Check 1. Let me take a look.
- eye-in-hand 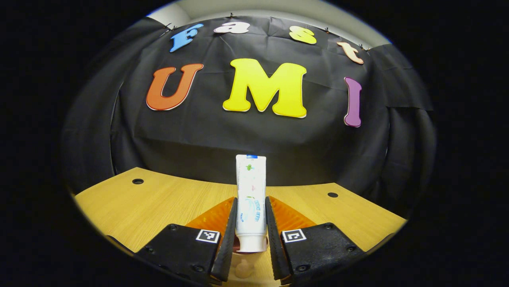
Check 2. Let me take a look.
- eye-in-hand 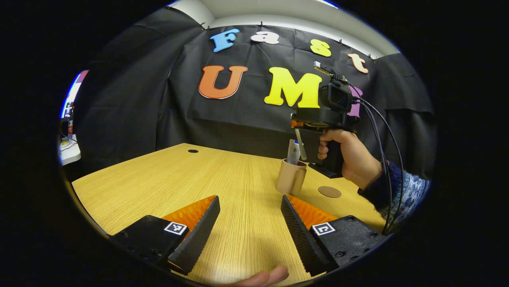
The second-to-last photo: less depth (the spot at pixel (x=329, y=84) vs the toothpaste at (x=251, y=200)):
toothpaste at (x=251, y=200)
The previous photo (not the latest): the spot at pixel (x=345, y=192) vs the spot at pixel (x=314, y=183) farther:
spot at pixel (x=314, y=183)
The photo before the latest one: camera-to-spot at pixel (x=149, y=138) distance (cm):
41.9
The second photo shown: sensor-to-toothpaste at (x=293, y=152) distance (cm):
33.0
